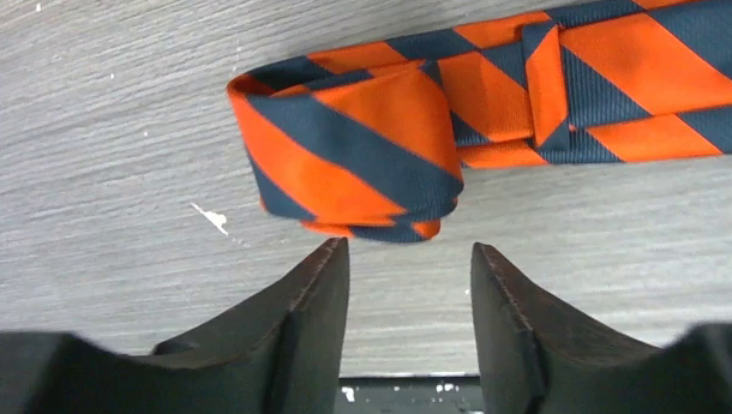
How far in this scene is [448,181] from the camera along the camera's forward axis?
0.558 feet

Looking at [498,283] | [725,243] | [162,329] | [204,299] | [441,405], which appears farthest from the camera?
[162,329]

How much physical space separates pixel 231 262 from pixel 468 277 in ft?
0.410

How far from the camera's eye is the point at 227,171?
25.4cm

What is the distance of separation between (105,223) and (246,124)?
0.521ft

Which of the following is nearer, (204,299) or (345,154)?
(345,154)

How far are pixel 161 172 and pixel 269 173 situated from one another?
0.107 m

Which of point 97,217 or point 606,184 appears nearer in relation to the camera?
point 606,184

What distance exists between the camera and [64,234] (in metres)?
0.314

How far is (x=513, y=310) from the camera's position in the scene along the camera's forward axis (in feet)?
0.300

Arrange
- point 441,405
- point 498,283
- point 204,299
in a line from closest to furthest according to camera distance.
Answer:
point 498,283 → point 441,405 → point 204,299

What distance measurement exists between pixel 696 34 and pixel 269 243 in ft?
0.660

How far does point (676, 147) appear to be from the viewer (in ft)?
0.556

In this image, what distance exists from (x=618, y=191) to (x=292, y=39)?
144mm

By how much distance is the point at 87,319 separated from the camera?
34.0cm

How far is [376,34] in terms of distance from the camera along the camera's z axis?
7.92 inches

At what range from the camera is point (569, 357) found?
0.209ft

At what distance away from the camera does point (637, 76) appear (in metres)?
0.161

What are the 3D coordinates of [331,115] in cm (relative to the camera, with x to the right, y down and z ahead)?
(-1.0, -2.8, 16.2)

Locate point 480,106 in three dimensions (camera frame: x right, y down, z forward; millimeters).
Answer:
(42, -37, 184)

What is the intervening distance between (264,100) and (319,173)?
29mm

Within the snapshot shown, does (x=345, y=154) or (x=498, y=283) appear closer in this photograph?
(x=498, y=283)

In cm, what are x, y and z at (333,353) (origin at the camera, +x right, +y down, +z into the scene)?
(-0.7, 3.2, 11.5)
